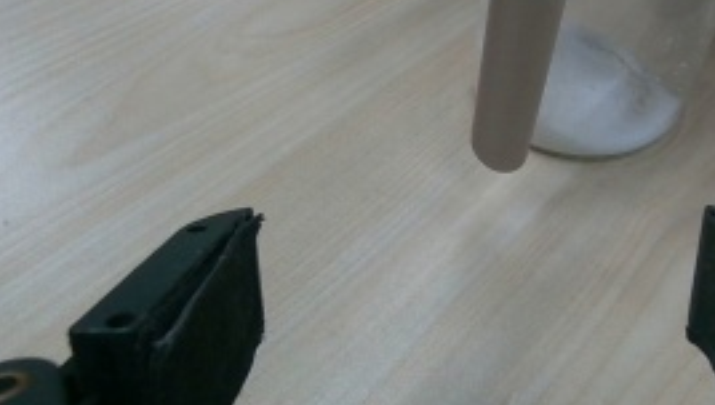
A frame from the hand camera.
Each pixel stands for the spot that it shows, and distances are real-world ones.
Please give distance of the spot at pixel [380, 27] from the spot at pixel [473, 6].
The straight-line distance between the spot at pixel [380, 27] and the spot at pixel [473, 6] is 0.046 meters.
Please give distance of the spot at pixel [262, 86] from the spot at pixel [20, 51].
The straight-line distance between the spot at pixel [262, 86] and the spot at pixel [20, 51] is 0.104 meters.
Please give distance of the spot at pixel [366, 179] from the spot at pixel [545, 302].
The straight-line distance between the spot at pixel [366, 179] and the spot at pixel [545, 302] is 0.072 meters.
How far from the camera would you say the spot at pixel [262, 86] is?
The spot at pixel [262, 86] sits 0.232 meters from the camera.
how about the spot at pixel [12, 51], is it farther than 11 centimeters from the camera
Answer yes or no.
Yes
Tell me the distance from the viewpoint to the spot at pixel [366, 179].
Seen from the camera, the spot at pixel [366, 179] lies at a depth of 0.197 meters.
